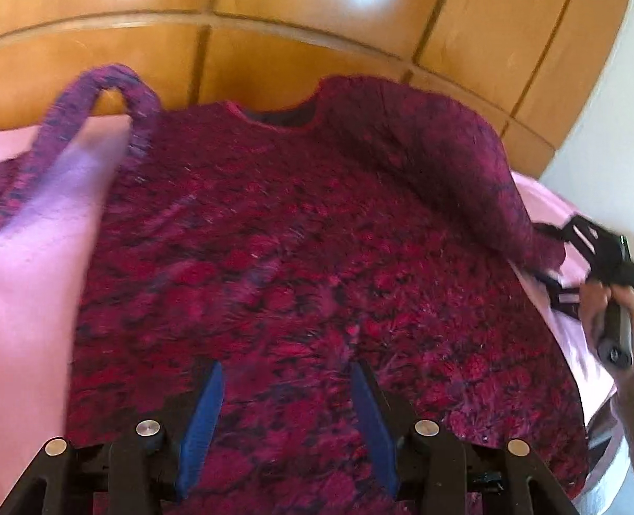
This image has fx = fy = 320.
What's the z-distance of the point at (131, 314) from the camera? I need it in inches.
=> about 5.9 inches
Would you say the point at (119, 312) is behind the sweater @ (289, 263), depth-wise, from the camera's view?
=> no
Less than 10 inches between the lens and the point at (196, 346)?
=> yes
